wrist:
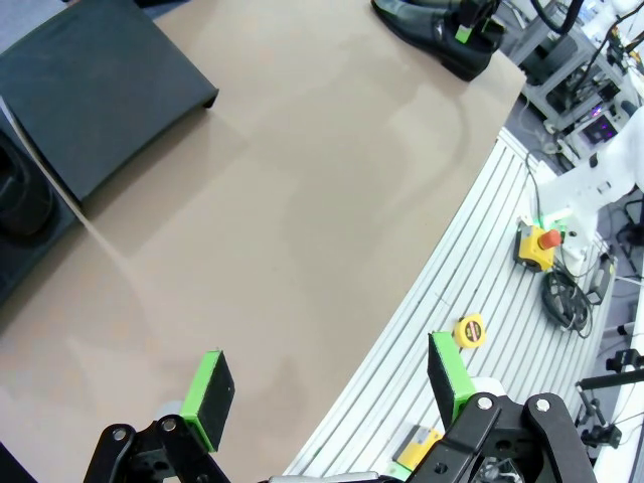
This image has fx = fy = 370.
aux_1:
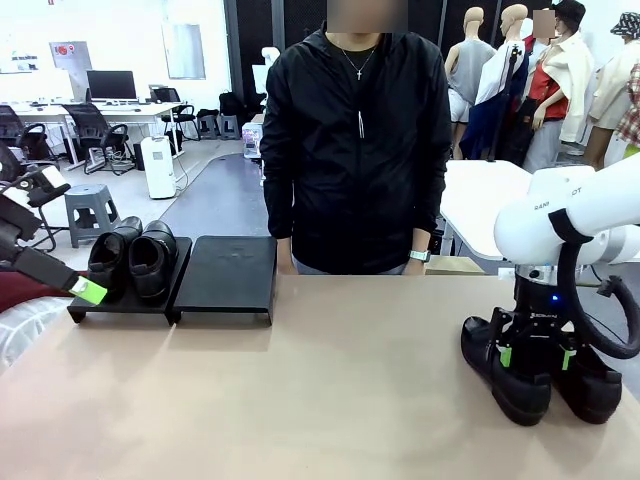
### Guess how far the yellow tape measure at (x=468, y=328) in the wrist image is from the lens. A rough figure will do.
0.62 m or so.

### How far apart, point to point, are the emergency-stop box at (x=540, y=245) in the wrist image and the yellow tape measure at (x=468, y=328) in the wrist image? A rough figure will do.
Roughly 0.25 m.

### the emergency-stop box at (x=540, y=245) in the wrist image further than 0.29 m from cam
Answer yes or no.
Yes

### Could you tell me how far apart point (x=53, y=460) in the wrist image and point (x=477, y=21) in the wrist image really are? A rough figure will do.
Approximately 0.92 m.

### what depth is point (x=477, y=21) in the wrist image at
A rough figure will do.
About 0.54 m.

